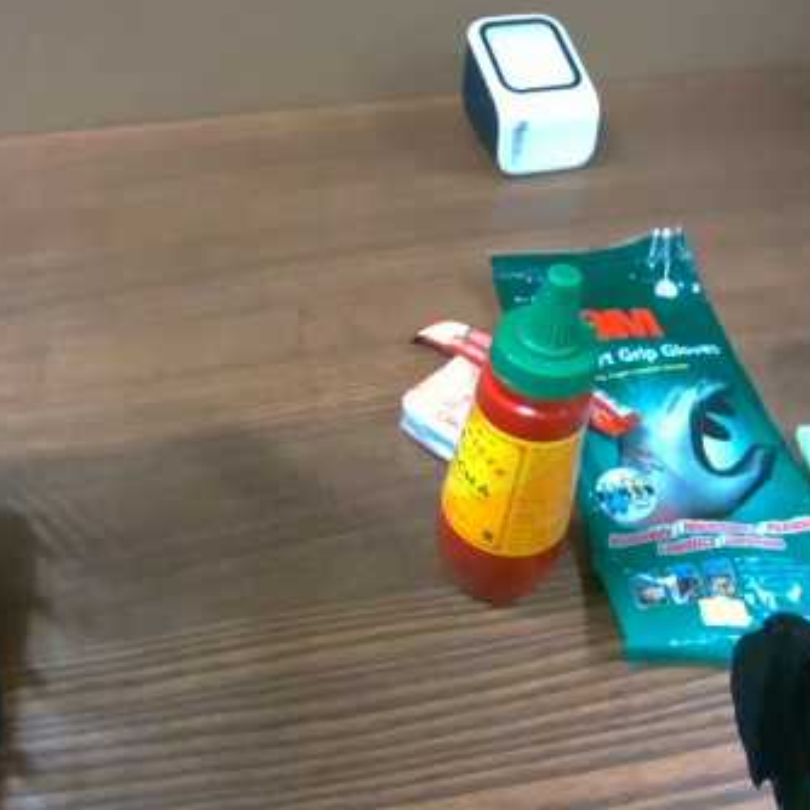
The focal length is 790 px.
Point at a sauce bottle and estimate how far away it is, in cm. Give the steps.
Location: (508, 493)
Endpoints: (468, 418), (581, 447)
Span in the image = √((581 − 468)² + (447 − 418)²) = 117 px
Real span ≈ 4.7 cm
Distance = focal length × real span / span in the image = 790 × 4.7 / 117 = 31.7 cm
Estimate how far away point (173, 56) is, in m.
0.68
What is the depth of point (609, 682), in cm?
35.7
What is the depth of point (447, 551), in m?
0.37
